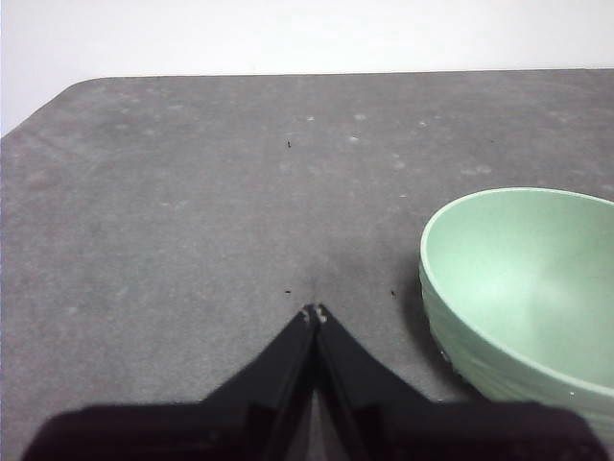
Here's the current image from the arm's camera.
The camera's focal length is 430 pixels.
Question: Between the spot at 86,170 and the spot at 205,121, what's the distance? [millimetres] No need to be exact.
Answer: 169

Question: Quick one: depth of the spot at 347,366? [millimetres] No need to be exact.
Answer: 92

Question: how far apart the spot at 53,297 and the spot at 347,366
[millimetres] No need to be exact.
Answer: 284

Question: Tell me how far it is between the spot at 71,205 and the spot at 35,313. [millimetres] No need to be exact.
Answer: 142

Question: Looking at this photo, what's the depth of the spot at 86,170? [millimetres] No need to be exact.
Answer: 459

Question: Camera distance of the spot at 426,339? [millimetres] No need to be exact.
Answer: 274

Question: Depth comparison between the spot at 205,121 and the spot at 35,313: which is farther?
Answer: spot at 205,121

